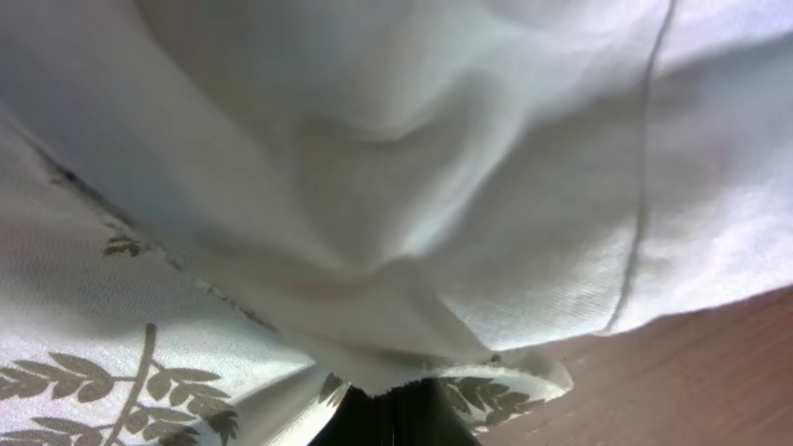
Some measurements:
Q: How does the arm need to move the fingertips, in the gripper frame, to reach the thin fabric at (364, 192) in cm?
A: 0 centimetres left, 5 centimetres up, 1 centimetre back
